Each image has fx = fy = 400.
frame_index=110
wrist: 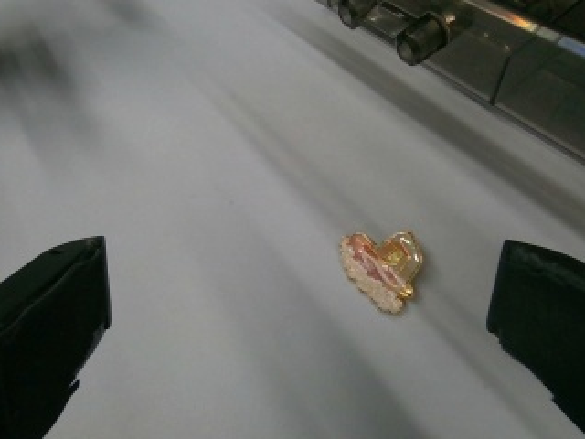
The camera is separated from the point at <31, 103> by 0.269 m.
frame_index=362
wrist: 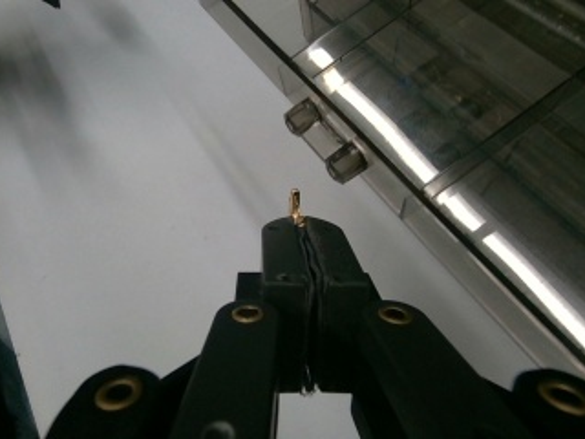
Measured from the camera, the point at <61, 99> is 0.291 m away.
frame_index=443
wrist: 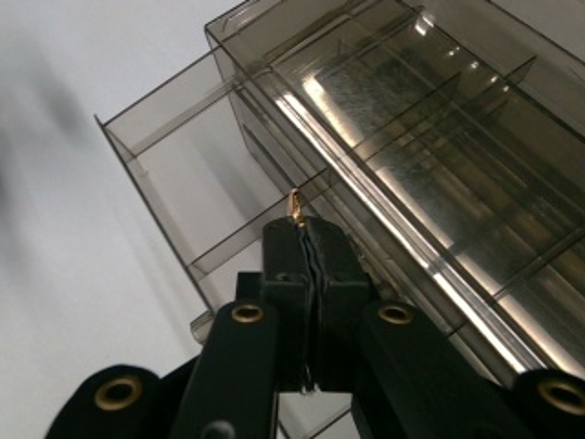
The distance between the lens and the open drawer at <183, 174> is 0.266 m.
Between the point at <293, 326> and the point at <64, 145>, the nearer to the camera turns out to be the point at <293, 326>.
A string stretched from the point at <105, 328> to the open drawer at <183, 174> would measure 0.110 m.
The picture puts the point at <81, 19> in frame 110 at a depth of 0.307 m.
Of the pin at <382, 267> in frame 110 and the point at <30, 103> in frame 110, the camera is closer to the pin at <382, 267> in frame 110.
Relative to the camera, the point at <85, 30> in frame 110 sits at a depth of 0.299 m.
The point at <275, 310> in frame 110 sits 0.174 m from the camera.
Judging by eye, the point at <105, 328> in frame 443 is 0.231 m from the camera.
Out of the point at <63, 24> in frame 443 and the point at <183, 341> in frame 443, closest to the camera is the point at <183, 341> in frame 443.
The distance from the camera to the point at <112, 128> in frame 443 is 0.166 m.
